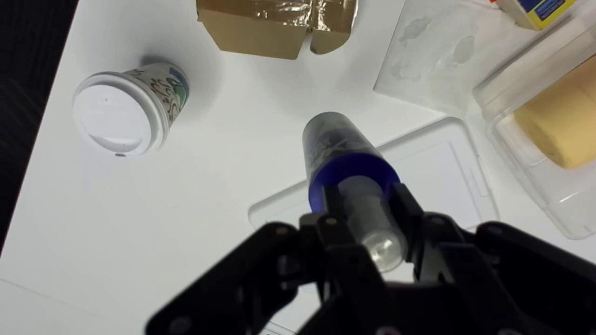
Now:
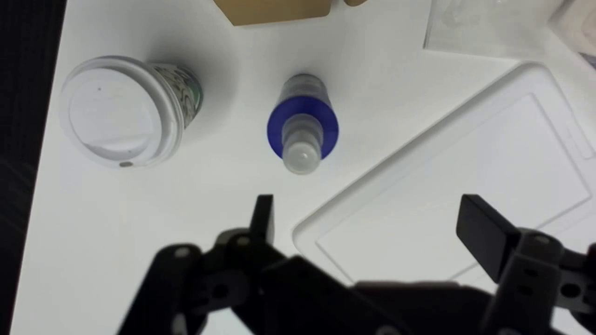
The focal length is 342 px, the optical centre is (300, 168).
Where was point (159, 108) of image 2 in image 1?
[151, 120]
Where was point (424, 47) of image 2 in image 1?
[374, 90]
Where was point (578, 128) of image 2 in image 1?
[480, 172]
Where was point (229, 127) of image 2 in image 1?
[208, 120]
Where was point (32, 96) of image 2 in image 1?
[24, 15]
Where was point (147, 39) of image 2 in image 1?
[147, 38]
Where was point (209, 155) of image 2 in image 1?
[188, 139]
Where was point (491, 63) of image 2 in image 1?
[424, 112]
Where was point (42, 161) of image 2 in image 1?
[45, 118]
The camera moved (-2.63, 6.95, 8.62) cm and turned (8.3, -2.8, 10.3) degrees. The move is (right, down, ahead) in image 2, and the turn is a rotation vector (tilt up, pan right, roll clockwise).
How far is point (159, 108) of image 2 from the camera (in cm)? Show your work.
In image 1: (151, 120)
Lens distortion: small
With the camera's turn undone = (151, 120) rotated by (-8.3, 2.8, -10.3) degrees = (169, 195)
Disparity in y = 195 - 108 = 87 px
Pixels from centre = 195 - 168 = 27 px
Depth = (focal length × move down - pixels from centre × move ahead) / disparity = (342 × 6.95 - 27 × 8.62) / 87 = (2376.9 - 232.74) / 87 = 2144.16 / 87 = 24.6 cm
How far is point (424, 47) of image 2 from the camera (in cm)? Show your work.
In image 1: (374, 90)
Lens distortion: small
With the camera's turn undone = (374, 90) rotated by (-8.3, 2.8, -10.3) degrees = (379, 127)
Disparity in y = 127 - 47 = 80 px
Pixels from centre = 127 - 168 = -41 px
Depth = (focal length × move down - pixels from centre × move ahead) / disparity = (342 × 6.95 - (-41) × 8.62) / 80 = (2376.9 - (-353.42)) / 80 = 2730.32 / 80 = 34.1 cm
